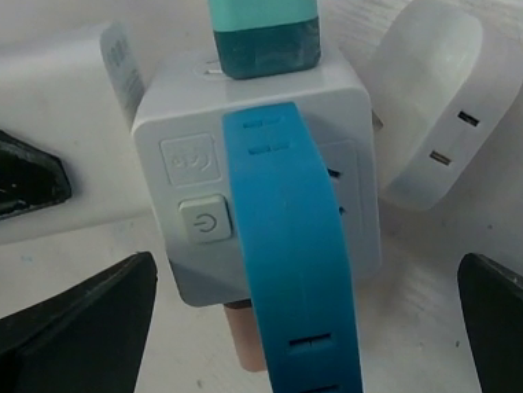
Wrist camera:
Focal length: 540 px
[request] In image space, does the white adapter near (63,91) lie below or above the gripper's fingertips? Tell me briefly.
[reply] In the 2D image, the white adapter near (63,91) is above the gripper's fingertips.
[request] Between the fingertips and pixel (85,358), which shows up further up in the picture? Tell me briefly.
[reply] The fingertips are further up in the picture.
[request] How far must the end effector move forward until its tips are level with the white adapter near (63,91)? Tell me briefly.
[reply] The white adapter near (63,91): 2.8 cm.
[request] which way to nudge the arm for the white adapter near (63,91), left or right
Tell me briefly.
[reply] Left.
